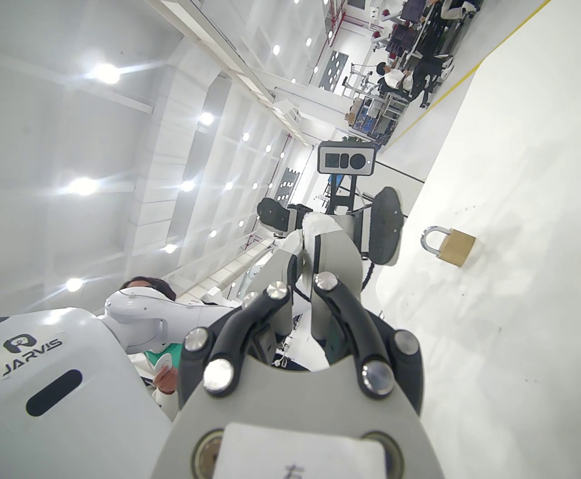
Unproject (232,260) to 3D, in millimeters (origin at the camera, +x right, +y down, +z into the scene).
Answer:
(-1810, 948, 6707)

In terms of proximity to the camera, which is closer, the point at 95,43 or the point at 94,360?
the point at 94,360

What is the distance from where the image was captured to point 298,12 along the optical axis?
452.1 centimetres

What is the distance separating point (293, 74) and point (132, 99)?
14.244ft

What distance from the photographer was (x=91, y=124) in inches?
90.80

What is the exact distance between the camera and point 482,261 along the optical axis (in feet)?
0.797

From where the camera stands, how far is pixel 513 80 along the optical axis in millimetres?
306

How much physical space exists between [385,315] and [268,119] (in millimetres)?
5989

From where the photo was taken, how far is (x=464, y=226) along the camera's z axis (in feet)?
0.999

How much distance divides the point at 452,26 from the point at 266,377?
593.4 centimetres

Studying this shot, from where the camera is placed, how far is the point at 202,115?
3747 millimetres

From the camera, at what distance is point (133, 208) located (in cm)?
331.6

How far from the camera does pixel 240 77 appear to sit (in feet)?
12.814

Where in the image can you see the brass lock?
(450,245)

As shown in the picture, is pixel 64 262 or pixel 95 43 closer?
pixel 95 43

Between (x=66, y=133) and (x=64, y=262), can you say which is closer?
(x=66, y=133)

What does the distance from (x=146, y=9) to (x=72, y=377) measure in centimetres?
361.8

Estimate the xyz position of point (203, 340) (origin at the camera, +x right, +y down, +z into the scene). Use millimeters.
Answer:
(-30, 38, 72)
